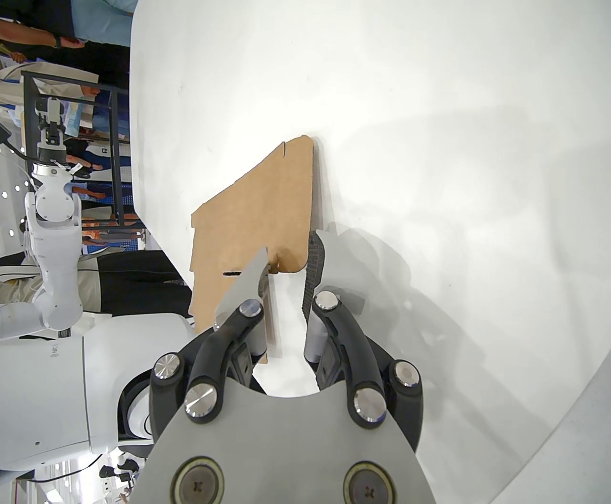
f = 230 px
From the viewpoint of this photo, the spot at (232, 137) is 209 mm away.
From the viewpoint of this photo, the carton at (257, 210) is 174 mm away.
From the viewpoint of this photo, the spot at (259, 149) is 173 mm away.
From the viewpoint of this photo, the spot at (66, 387) is 330 mm away.
